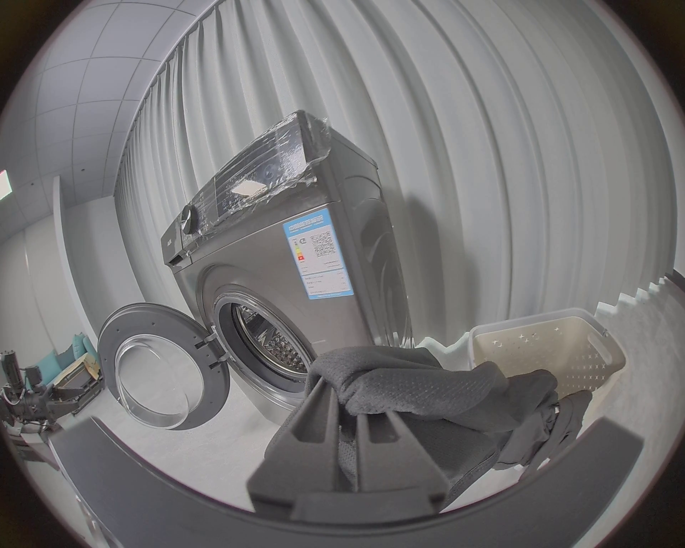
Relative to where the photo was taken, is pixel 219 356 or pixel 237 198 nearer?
pixel 237 198

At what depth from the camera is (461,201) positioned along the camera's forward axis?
626 mm

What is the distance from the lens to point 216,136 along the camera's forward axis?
79.0 centimetres

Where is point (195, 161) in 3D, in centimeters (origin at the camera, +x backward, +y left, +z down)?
(-87.6, 95.4, -72.5)

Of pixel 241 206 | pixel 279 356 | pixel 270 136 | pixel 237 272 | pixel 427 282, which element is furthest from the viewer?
pixel 427 282

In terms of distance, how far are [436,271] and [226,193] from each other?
722 mm

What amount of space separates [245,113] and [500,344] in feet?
4.74

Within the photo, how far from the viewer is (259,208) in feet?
0.75

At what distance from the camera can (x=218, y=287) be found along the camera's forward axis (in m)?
0.38

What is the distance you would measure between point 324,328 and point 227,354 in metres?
0.44

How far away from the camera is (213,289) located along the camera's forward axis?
0.39m

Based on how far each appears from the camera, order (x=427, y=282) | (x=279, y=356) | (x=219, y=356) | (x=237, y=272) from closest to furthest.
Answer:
(x=237, y=272)
(x=219, y=356)
(x=279, y=356)
(x=427, y=282)

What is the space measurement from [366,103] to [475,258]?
30.24 inches

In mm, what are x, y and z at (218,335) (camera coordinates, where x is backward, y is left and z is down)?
(-475, 374, 187)

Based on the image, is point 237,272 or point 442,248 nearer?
point 237,272

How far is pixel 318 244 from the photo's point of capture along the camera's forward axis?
221 mm

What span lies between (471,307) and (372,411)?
2.990ft

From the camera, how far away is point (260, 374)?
1.603 ft

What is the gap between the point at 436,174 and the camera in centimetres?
57.1

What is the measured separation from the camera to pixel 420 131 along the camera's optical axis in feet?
1.71

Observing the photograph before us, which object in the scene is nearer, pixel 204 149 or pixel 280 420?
pixel 280 420

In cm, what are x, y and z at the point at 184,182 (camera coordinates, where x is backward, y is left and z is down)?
(-93.7, 108.4, -61.8)

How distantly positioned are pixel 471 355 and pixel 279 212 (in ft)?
1.57
